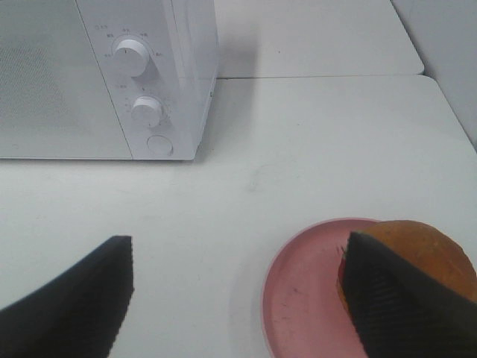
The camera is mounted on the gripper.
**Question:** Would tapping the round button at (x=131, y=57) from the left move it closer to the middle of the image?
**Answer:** yes

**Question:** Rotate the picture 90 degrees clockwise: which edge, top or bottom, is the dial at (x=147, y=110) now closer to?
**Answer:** top

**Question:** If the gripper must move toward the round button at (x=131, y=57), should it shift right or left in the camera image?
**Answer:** left

